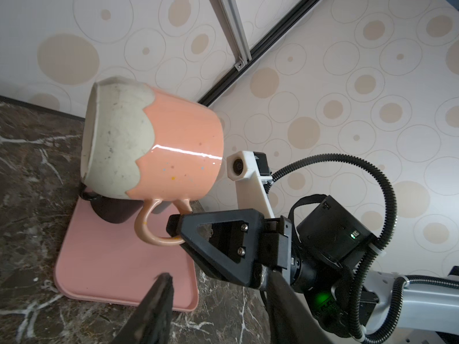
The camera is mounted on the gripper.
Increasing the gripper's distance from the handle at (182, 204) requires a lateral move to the right.
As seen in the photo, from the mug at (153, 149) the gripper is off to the right.
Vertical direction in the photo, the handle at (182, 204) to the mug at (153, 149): up.
